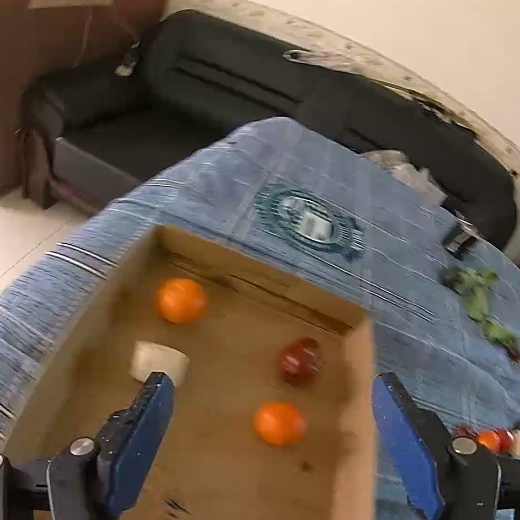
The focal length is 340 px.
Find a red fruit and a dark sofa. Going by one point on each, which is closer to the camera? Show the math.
Red fruit: pixel (300, 361), depth ≈ 24.6 cm
Dark sofa: pixel (220, 75), depth ≈ 121.0 cm
Compare the depths: 24.6 < 121.0
Closer to the camera: red fruit
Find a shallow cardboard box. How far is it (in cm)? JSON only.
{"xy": [358, 412], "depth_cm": 24.0}
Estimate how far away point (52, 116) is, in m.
0.927
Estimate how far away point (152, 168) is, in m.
0.994
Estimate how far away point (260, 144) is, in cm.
52.1
